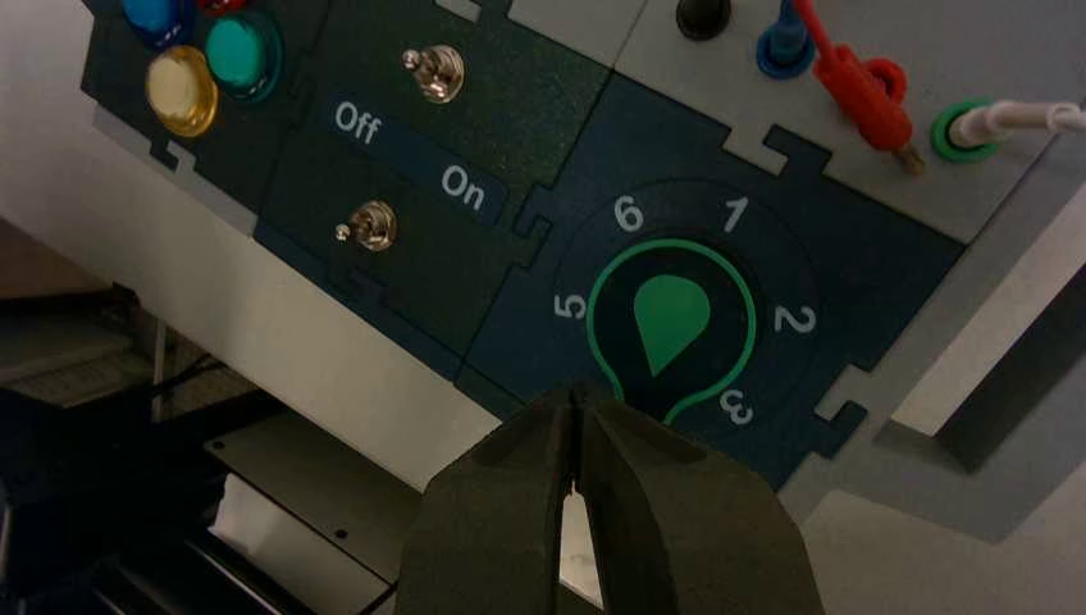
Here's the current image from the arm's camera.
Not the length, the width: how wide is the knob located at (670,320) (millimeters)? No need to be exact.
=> roughly 41 millimeters
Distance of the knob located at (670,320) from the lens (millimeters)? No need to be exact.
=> roughly 133 millimeters
